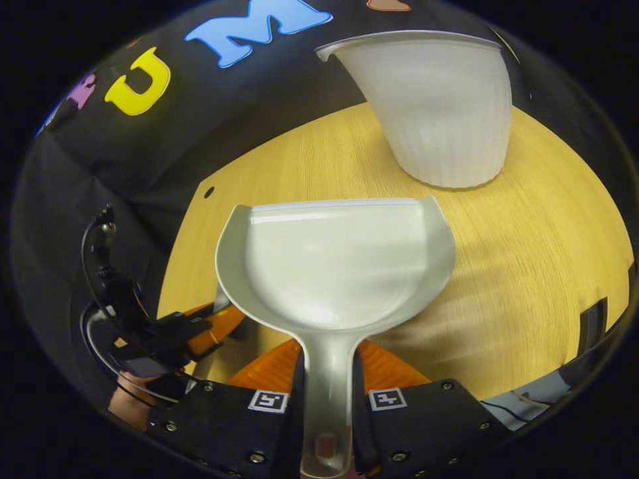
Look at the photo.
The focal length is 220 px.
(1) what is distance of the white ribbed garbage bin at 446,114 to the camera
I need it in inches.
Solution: approximately 5.4 inches
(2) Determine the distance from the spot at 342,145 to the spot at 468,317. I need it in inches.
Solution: approximately 15.9 inches
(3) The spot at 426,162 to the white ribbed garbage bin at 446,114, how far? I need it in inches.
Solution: approximately 3.3 inches
